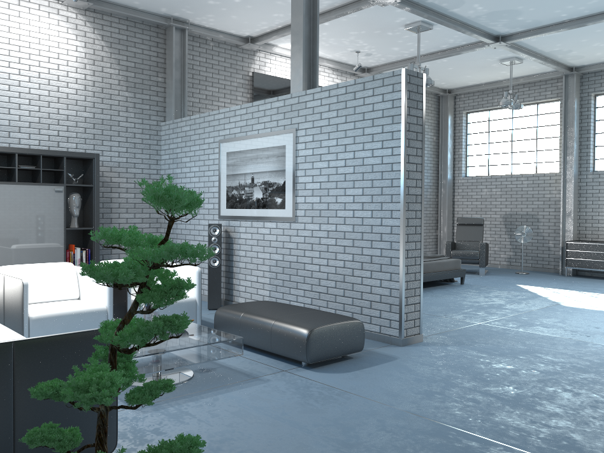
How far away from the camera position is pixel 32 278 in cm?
511

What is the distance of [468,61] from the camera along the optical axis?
1044 centimetres

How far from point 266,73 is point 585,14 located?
16.2ft

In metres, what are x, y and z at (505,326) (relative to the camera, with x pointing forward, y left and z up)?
(6.03, -2.17, -1.07)

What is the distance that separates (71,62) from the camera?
7.48 m

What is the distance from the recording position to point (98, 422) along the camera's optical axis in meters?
1.79

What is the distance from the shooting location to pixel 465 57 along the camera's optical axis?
33.4 feet

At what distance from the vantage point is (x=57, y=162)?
23.3 feet

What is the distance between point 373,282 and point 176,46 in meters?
4.99

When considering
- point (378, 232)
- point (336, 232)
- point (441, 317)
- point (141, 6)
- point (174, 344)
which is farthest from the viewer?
point (141, 6)

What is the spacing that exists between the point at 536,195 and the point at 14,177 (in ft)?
31.5

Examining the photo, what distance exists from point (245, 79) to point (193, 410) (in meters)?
6.93

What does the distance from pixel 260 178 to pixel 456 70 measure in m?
6.26

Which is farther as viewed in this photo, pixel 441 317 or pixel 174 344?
pixel 441 317

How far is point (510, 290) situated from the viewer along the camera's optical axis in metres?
8.74

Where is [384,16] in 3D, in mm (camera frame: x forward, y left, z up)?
(8066, -1182, 3003)

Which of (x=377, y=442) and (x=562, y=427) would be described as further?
(x=562, y=427)

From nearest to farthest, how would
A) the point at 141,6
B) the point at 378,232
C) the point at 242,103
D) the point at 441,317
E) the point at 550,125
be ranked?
the point at 378,232 → the point at 441,317 → the point at 141,6 → the point at 242,103 → the point at 550,125

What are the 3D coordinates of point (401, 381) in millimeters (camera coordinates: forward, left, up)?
(4071, -713, -1114)

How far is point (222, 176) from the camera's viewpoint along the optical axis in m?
7.17

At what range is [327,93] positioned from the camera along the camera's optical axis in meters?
5.77

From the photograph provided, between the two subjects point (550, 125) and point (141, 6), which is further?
point (550, 125)

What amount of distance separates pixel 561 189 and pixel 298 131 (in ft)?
23.0
